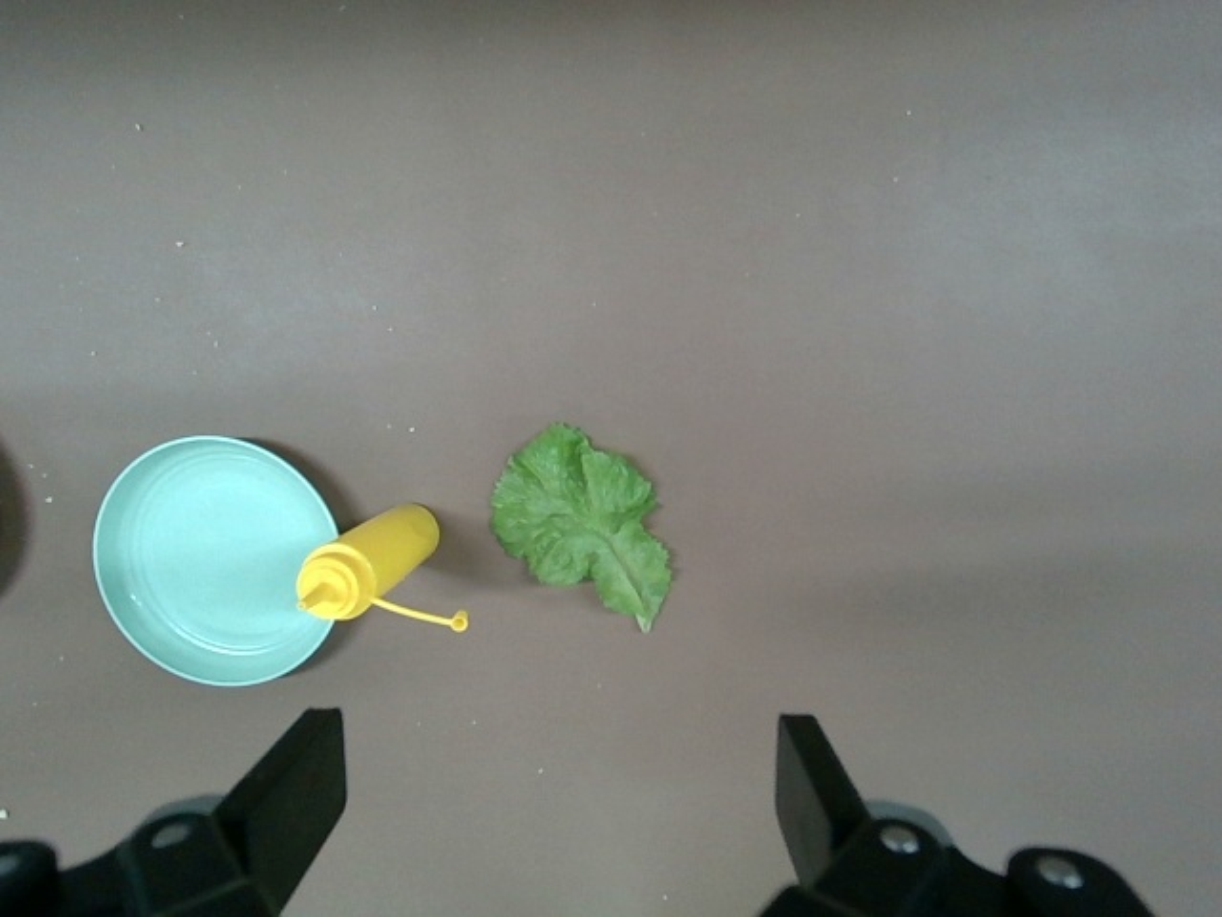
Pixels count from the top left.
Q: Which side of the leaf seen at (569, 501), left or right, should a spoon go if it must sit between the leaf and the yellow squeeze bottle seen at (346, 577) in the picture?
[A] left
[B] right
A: A
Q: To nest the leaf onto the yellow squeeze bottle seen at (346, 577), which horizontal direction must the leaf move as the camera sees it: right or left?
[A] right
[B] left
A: B
